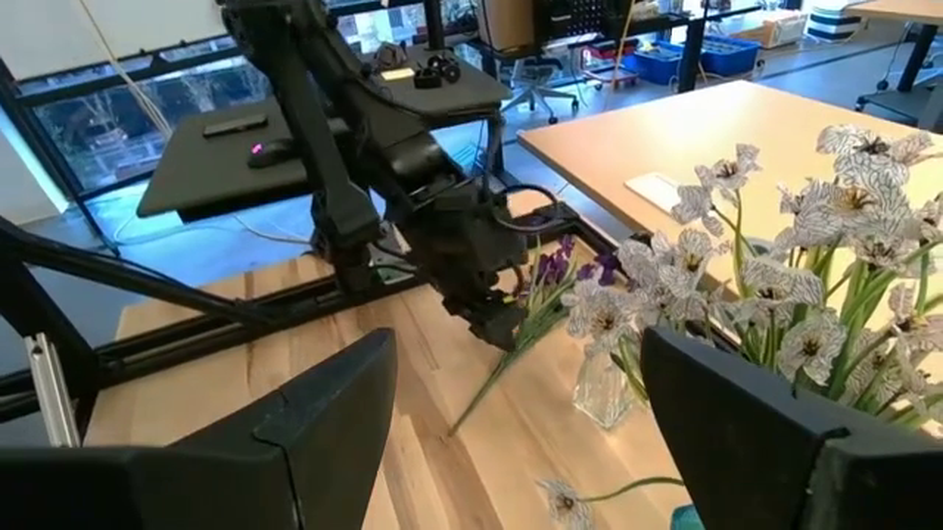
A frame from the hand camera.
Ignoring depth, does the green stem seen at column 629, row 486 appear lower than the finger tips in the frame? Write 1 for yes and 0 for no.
1.
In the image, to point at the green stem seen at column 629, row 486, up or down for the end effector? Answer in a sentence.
In the camera picture, the jaws need to travel toward the green stem seen at column 629, row 486 by going down.
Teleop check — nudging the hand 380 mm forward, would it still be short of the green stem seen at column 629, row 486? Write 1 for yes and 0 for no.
0
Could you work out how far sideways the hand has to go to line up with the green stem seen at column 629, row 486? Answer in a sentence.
The side-to-side move that centers the gripper on the green stem seen at column 629, row 486 is 132 mm right.
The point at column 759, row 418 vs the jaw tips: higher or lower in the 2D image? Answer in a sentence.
In the 2D image, the point at column 759, row 418 appears lower than the jaw tips.
